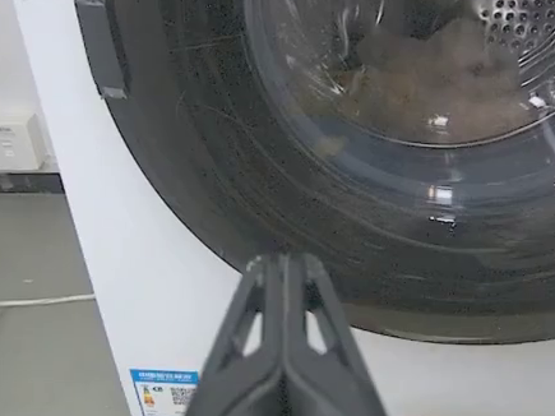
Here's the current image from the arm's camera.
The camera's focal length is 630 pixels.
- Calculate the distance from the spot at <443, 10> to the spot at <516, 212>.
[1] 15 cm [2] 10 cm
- 1
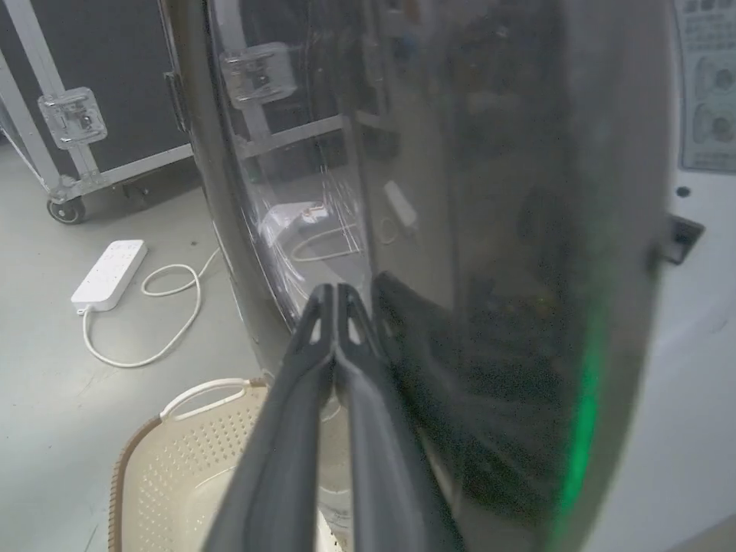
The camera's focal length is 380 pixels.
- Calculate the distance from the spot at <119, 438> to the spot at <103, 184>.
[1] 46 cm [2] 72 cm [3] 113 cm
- 2
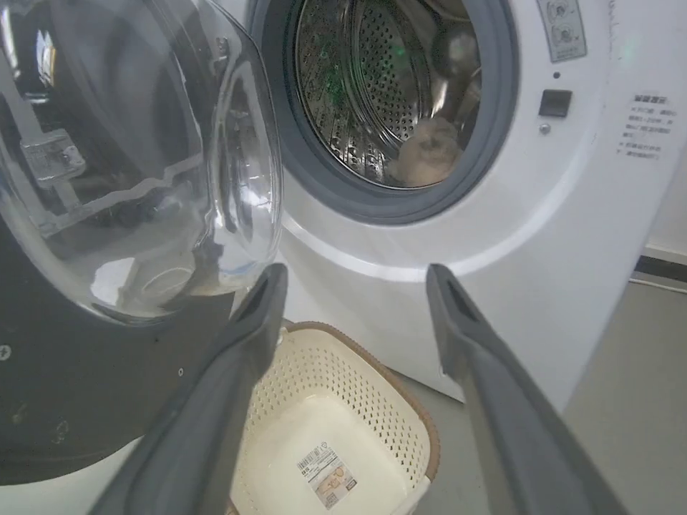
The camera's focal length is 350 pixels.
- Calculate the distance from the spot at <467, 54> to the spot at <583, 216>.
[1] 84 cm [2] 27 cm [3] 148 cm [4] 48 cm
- 4
